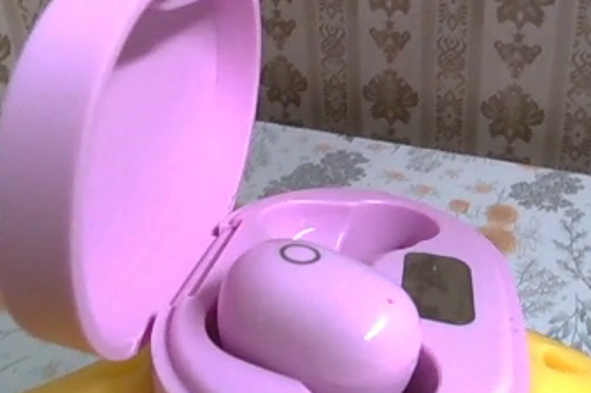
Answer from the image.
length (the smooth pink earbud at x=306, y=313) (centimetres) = 2.3
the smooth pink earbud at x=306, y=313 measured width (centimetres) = 1.4
